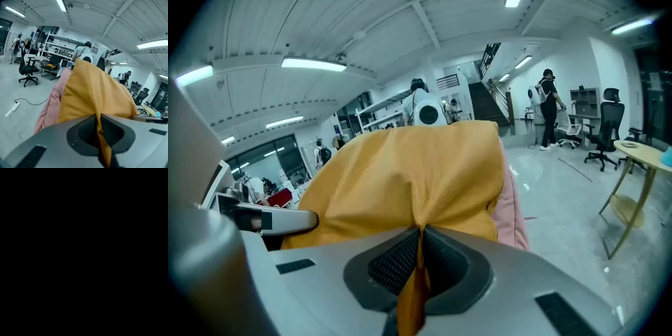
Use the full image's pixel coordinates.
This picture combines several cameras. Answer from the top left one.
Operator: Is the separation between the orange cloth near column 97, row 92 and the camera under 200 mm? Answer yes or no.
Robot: Yes.
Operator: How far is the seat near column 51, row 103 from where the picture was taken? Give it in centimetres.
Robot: About 40.3 cm.
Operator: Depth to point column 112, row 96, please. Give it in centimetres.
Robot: About 13.1 cm.
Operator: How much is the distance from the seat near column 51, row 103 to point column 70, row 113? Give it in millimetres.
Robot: About 374 mm.
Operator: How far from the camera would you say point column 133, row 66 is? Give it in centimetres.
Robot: About 319.0 cm.
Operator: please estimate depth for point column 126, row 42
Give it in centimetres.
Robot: About 194.1 cm.
